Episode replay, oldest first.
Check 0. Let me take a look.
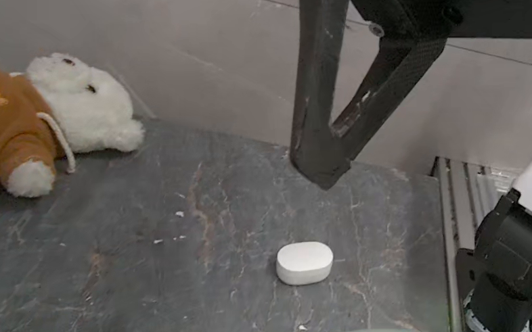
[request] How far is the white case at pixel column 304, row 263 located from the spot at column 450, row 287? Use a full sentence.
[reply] The segment joining the white case at pixel column 304, row 263 and the spot at column 450, row 287 has a length of 17.1 cm.
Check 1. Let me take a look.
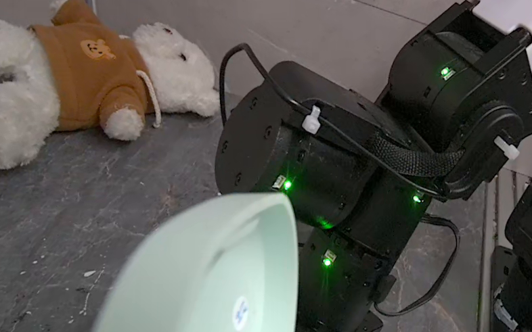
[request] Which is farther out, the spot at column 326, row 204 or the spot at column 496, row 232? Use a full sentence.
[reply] From the camera's viewpoint, the farther of the spot at column 326, row 204 and the spot at column 496, row 232 is the spot at column 496, row 232.
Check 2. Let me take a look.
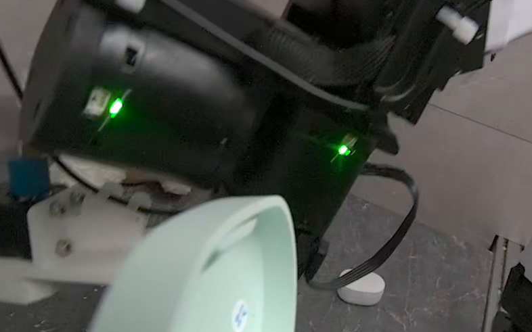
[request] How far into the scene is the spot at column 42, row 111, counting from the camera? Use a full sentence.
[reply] In camera coordinates, the spot at column 42, row 111 has a depth of 15.5 cm.
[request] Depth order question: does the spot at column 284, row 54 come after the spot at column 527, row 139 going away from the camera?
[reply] nope
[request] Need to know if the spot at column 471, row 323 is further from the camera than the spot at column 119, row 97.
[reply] yep
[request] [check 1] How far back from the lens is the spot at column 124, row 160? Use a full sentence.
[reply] The spot at column 124, row 160 is at a depth of 61.8 cm.
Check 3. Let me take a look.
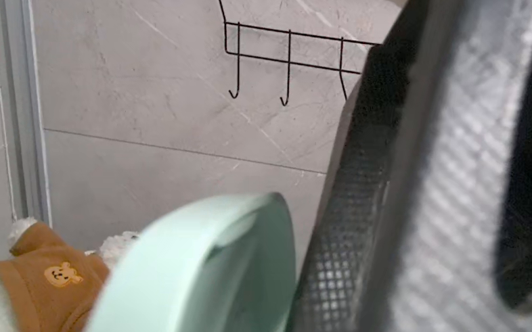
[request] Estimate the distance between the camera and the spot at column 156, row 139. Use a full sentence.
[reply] Measured from the camera, the spot at column 156, row 139 is 78.8 cm away.
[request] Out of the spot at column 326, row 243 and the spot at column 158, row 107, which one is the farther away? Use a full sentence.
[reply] In this photo, of the spot at column 326, row 243 and the spot at column 158, row 107, the more distant one is the spot at column 158, row 107.
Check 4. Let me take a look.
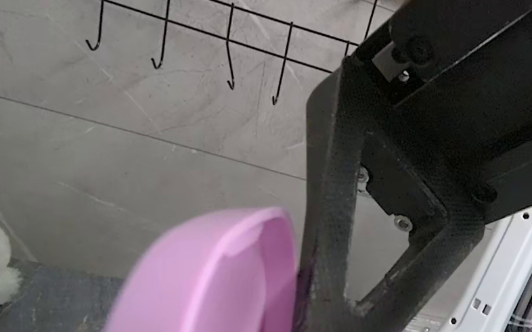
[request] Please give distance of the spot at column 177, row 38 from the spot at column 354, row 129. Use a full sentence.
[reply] The Euclidean distance from the spot at column 177, row 38 to the spot at column 354, row 129 measures 56.4 cm.
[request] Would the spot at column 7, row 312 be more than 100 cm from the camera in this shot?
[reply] nope
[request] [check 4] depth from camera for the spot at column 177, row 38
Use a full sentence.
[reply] The distance between the camera and the spot at column 177, row 38 comes out to 64.9 cm.
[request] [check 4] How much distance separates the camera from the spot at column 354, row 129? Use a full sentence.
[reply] The depth at the spot at column 354, row 129 is 11.8 cm.
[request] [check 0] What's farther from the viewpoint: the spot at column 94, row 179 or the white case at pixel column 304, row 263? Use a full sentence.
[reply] Between the spot at column 94, row 179 and the white case at pixel column 304, row 263, the greater distance from the camera belongs to the spot at column 94, row 179.
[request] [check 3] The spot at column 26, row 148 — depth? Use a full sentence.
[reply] Seen from the camera, the spot at column 26, row 148 lies at a depth of 83.1 cm.
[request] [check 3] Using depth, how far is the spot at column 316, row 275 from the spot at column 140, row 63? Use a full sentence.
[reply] Going straight from the spot at column 316, row 275 to the spot at column 140, row 63 covers 72.7 cm.
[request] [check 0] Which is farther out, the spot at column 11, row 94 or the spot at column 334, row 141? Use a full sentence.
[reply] Of the pair the spot at column 11, row 94 and the spot at column 334, row 141, the one farther out is the spot at column 11, row 94.
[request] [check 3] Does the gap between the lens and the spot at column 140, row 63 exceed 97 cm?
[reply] nope
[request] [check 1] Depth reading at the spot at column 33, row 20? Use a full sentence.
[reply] From where the picture was taken, the spot at column 33, row 20 is about 83.7 cm away.
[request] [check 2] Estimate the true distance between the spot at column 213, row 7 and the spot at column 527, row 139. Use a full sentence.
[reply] The estimated distance from the spot at column 527, row 139 to the spot at column 213, row 7 is 67.2 cm.
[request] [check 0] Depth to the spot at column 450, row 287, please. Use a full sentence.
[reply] Seen from the camera, the spot at column 450, row 287 lies at a depth of 48.8 cm.
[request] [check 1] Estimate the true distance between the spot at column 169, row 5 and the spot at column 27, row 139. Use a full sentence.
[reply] The Euclidean distance from the spot at column 169, row 5 to the spot at column 27, row 139 measures 37.6 cm.
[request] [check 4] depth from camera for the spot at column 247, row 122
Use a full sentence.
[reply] From the lens, the spot at column 247, row 122 is about 67.2 cm away.
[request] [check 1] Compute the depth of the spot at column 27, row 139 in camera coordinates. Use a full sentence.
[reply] The distance from the camera to the spot at column 27, row 139 is 54.7 cm.
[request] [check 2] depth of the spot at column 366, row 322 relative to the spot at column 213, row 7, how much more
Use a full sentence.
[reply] The difference in camera distance, the spot at column 366, row 322 minus the spot at column 213, row 7, is 37.8 cm.
